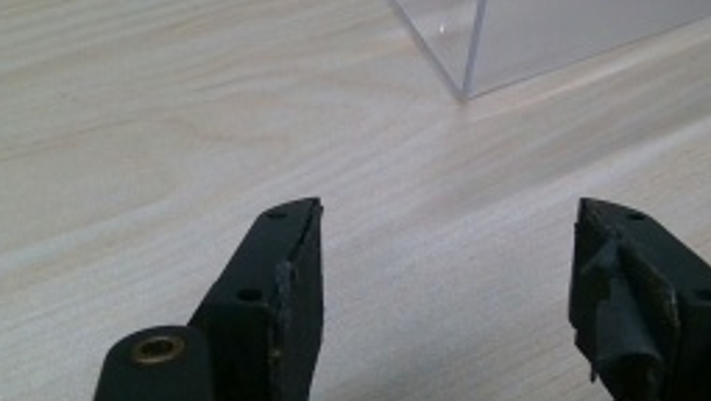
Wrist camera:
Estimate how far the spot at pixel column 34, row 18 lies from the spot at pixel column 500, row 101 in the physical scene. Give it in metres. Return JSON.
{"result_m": 0.150}
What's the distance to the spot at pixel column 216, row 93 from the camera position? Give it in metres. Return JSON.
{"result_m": 0.182}
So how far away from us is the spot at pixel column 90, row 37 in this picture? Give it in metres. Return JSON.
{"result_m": 0.196}
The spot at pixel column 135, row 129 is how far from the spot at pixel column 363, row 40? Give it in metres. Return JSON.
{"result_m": 0.073}
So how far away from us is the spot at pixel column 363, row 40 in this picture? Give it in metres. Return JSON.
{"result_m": 0.192}
